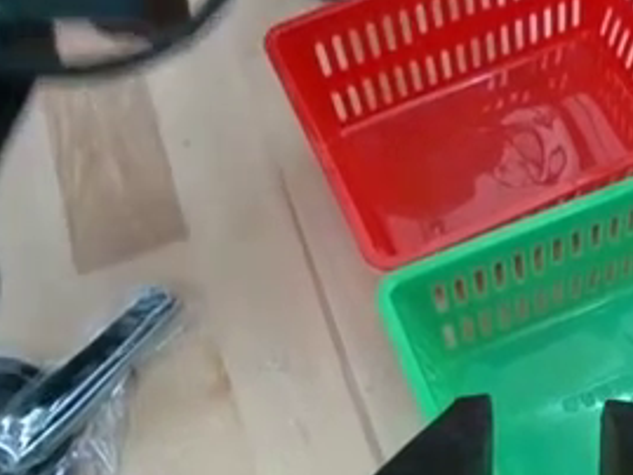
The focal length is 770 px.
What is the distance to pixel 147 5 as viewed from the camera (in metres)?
0.21

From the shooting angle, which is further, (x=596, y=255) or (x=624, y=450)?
(x=596, y=255)

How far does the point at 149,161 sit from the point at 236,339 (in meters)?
0.10

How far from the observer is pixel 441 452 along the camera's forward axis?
8.2 cm

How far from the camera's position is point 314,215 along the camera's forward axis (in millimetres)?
321

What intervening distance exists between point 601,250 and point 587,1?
0.418 feet

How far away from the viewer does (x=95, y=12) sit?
20.8 cm

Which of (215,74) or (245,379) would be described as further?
(215,74)

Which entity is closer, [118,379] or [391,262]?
[391,262]

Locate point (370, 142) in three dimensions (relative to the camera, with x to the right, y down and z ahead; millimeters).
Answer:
(24, -40, 330)

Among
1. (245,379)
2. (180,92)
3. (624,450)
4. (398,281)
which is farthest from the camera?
(180,92)

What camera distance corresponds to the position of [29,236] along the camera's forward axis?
1.130 ft

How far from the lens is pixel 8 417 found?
28.1 centimetres

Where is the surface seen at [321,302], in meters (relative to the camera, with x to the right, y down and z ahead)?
(0.003, 0.025, 0.300)

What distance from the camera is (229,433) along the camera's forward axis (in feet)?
0.93

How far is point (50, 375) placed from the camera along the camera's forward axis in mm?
295

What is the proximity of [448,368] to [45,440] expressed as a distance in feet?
0.46

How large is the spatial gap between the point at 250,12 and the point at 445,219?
0.15 m

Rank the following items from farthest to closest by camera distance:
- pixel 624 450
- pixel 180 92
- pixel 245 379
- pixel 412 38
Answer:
pixel 180 92, pixel 412 38, pixel 245 379, pixel 624 450

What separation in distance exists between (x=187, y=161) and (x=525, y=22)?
0.515 ft

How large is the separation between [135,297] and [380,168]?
0.361 feet

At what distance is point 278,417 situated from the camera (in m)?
0.28

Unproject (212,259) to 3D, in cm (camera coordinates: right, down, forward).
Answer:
(-4.0, 0.9, 32.0)
